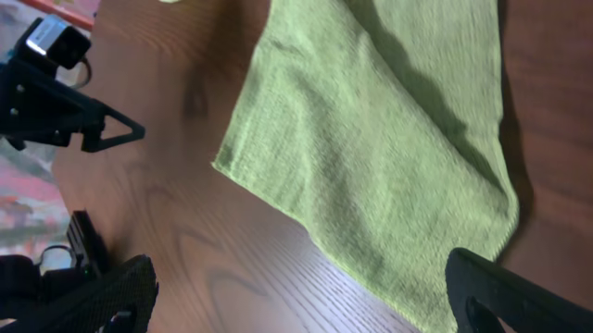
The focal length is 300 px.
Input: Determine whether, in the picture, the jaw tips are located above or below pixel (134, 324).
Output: above
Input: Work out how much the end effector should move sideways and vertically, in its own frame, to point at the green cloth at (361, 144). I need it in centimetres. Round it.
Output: right: 6 centimetres, then down: 2 centimetres
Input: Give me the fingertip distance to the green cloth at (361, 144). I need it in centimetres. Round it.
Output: roughly 18 centimetres
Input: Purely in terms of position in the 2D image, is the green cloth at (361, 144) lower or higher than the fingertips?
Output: higher
